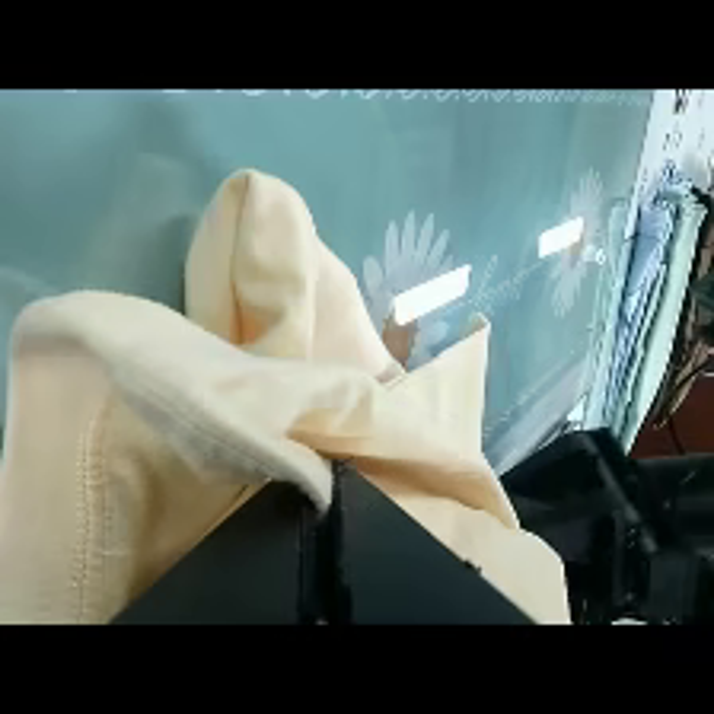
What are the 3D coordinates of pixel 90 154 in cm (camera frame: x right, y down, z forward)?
(-6.3, -5.6, 19.8)

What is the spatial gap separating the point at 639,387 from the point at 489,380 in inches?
25.32

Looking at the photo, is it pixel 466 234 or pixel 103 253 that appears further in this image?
pixel 466 234

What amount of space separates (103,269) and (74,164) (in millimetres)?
30

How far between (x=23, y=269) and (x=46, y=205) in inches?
0.66

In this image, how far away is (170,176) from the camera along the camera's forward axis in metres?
0.224

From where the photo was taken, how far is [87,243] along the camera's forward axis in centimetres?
20.4

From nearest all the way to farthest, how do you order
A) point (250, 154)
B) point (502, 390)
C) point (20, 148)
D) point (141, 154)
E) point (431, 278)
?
1. point (20, 148)
2. point (141, 154)
3. point (250, 154)
4. point (431, 278)
5. point (502, 390)

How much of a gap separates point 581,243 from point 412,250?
12.61 inches

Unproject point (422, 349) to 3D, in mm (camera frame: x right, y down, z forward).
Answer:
(48, -11, 408)

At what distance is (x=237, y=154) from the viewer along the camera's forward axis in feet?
0.810

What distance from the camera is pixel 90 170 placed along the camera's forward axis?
0.199 metres

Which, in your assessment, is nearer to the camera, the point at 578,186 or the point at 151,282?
the point at 151,282

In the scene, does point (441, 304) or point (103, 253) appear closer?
point (103, 253)

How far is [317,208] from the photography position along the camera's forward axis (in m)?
0.293

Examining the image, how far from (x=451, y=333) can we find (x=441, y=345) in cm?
1.4

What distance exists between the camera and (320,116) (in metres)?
0.280

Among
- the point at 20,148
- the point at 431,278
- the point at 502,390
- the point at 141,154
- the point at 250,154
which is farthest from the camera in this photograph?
the point at 502,390

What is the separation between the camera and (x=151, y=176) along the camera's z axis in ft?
0.715

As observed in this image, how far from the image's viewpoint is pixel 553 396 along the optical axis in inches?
26.66

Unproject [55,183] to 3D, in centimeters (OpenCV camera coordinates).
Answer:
(-6.9, -4.7, 19.1)

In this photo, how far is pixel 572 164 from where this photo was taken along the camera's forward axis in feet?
1.854

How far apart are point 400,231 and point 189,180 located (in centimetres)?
14.5
